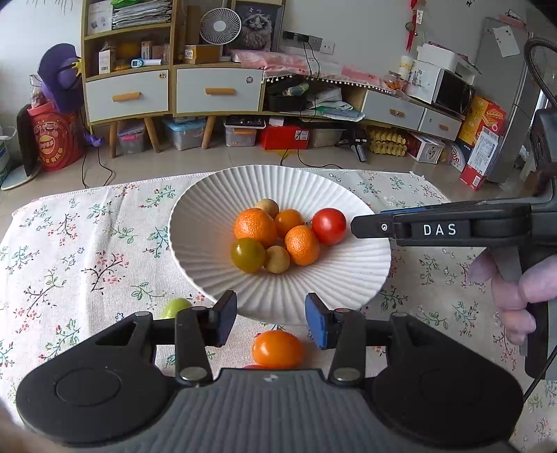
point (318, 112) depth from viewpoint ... 109.6 centimeters
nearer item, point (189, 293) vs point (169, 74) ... Point (189, 293)
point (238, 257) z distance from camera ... 20.7 centimeters
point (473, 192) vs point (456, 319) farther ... Point (473, 192)
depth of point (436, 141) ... 140.0 centimeters
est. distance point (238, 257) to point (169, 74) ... 96.4 centimeters
